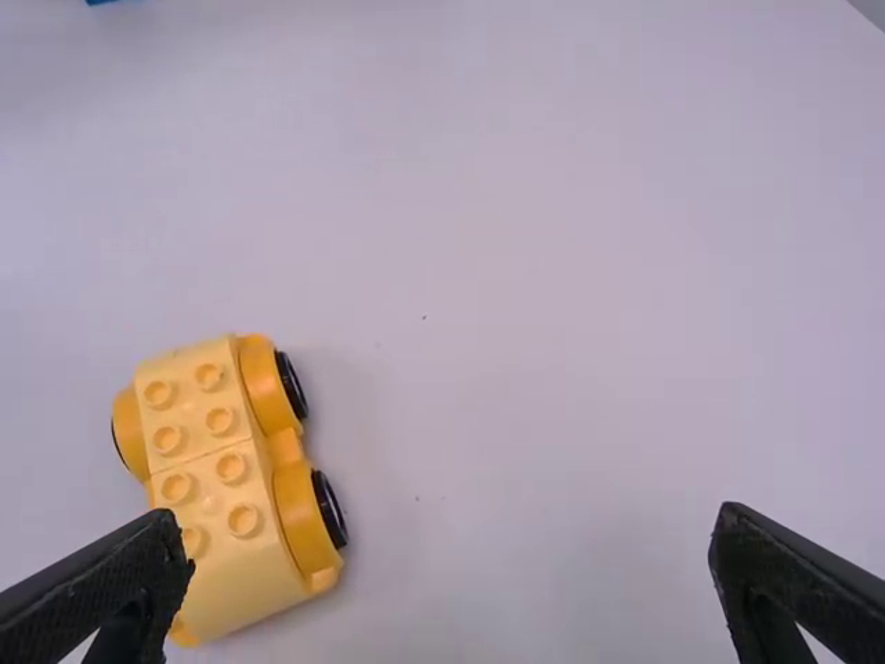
Prompt: How far do the arm's fingertips sit from the studded yellow block at (x=208, y=425)?
Response: 10.1 centimetres.

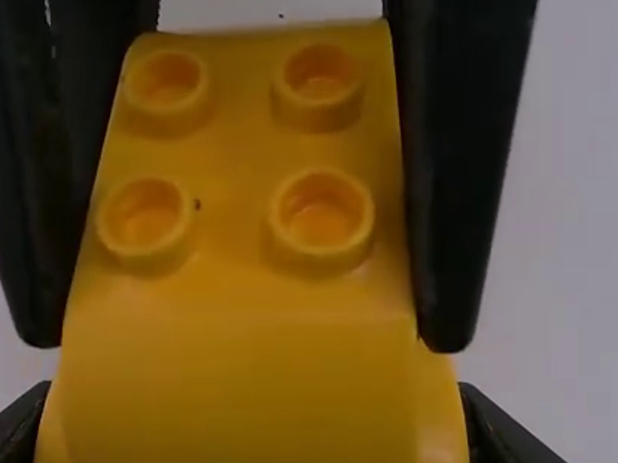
Prompt: How far do the arm's fingertips sit from the yellow block at (x=247, y=375)?
Response: 4.4 centimetres.

